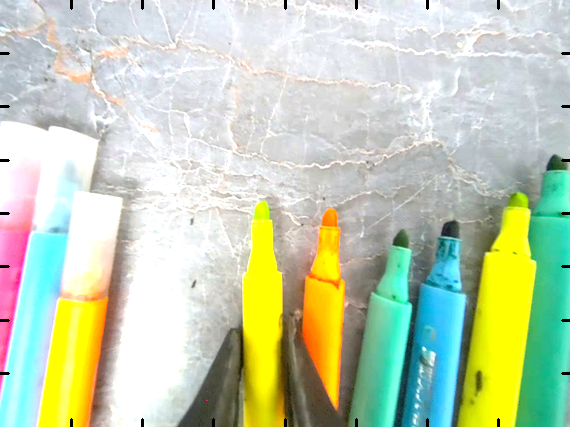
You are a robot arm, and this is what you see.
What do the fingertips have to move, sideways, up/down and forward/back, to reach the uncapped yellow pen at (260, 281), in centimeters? right 0.1, then up 2.6, then forward 0.4
